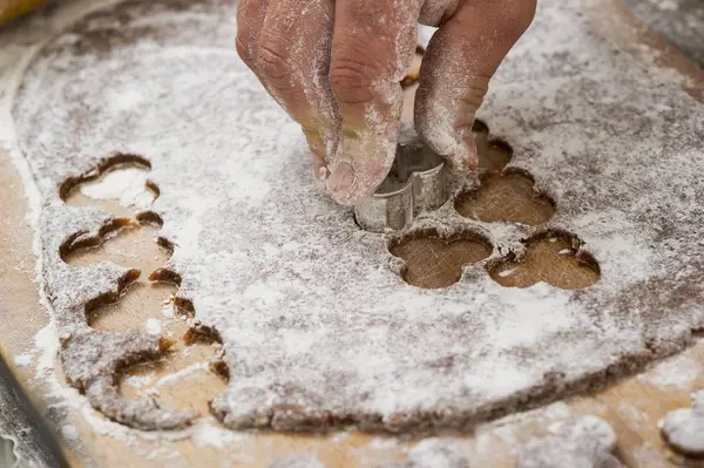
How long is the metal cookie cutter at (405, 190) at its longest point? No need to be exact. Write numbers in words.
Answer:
Thirty-nine millimetres.
